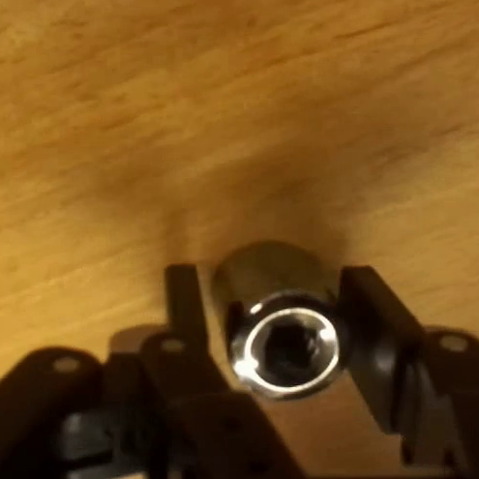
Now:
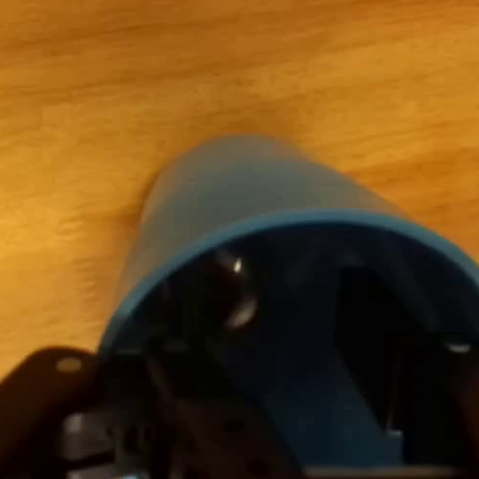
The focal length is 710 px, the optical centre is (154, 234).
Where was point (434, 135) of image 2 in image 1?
out of view
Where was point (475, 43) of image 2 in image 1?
out of view
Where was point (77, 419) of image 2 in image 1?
on the gripper
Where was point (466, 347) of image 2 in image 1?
on the gripper
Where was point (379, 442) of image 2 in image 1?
moved
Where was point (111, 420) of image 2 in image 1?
on the gripper
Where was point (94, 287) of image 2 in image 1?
out of view
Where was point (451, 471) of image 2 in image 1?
on the gripper
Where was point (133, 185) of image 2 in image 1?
out of view
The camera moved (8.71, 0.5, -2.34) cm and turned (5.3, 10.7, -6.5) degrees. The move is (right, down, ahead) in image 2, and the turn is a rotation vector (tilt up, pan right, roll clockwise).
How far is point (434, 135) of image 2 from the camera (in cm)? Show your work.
In image 1: out of view, so can't triangulate
Estimated depth ≈ 21.4 cm
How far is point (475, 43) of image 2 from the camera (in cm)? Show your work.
In image 1: out of view, so can't triangulate
Estimated depth ≈ 20.8 cm
